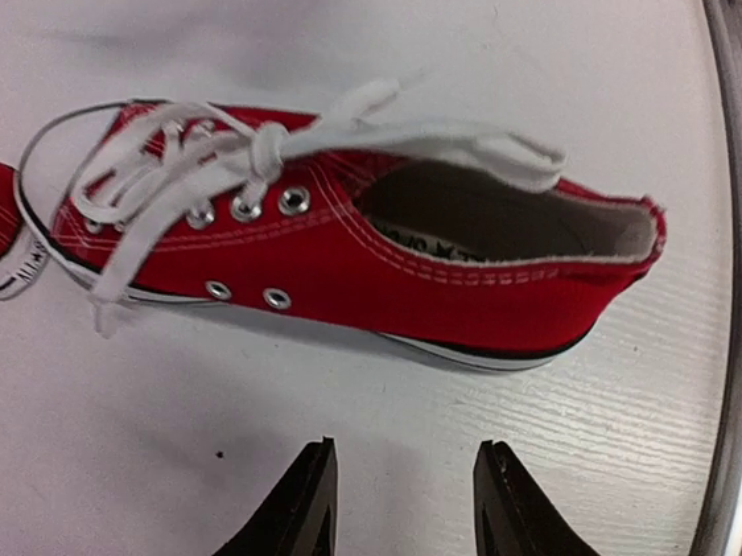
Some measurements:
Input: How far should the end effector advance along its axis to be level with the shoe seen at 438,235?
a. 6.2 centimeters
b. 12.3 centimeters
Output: a
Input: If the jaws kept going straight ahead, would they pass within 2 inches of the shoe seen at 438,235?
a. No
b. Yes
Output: b
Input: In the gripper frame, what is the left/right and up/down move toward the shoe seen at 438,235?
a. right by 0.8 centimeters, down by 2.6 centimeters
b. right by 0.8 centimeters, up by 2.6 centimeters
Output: b
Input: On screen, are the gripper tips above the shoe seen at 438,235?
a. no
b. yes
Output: a
